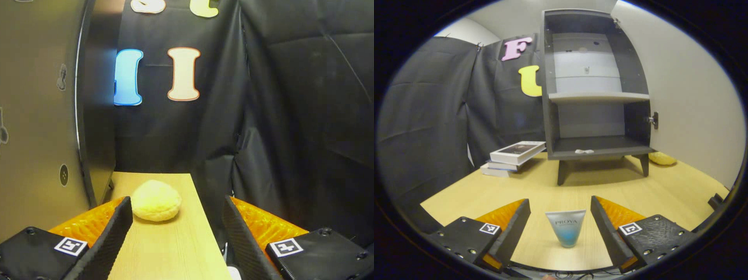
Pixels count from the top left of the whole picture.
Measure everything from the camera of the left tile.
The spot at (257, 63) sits 76cm from the camera.
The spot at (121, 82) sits 74cm from the camera.
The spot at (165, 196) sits 55cm from the camera.
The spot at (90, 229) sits 9cm from the camera.
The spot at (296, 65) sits 51cm from the camera.
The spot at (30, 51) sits 14cm from the camera.
